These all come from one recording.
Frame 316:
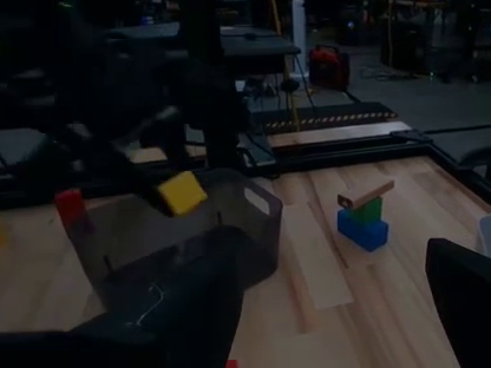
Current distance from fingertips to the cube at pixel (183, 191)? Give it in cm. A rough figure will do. 27 centimeters
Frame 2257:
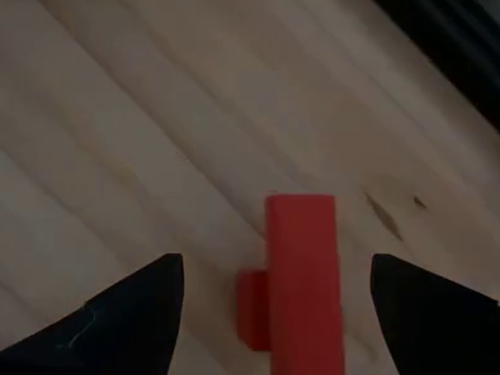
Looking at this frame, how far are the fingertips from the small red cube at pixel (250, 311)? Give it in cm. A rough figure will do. 5 centimeters
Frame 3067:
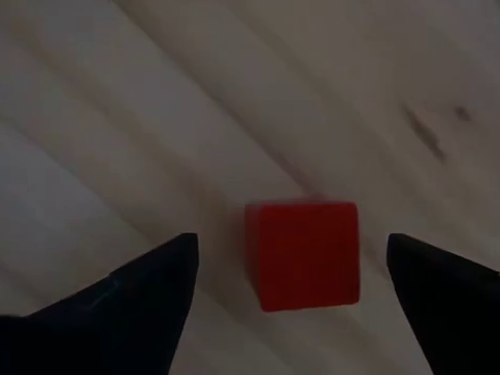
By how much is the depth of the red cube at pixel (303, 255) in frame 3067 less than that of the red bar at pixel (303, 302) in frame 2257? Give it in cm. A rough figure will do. 5 centimeters
